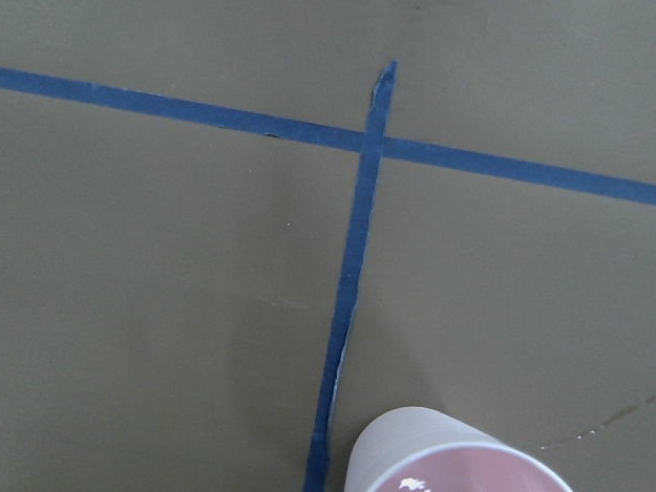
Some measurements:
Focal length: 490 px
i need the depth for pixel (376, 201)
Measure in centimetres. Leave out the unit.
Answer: 23
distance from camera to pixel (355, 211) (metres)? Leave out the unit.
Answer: 0.23
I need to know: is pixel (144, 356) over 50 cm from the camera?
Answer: no
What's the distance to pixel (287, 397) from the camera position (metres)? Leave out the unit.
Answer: 0.22
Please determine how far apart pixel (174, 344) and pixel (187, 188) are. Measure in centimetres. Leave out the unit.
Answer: 7
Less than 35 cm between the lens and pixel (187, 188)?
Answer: yes
